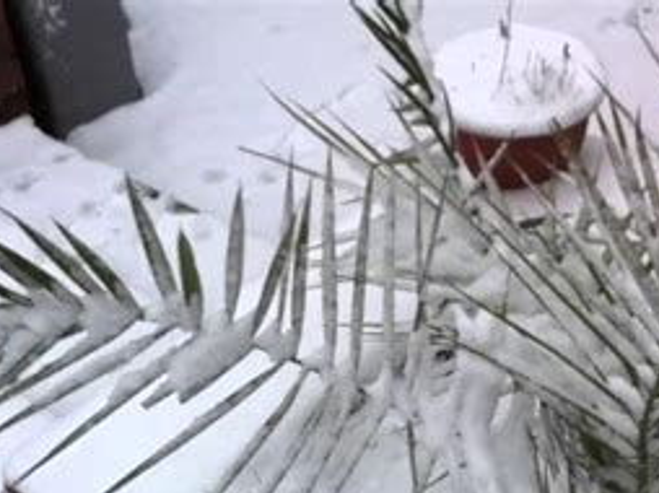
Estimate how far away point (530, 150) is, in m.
2.592
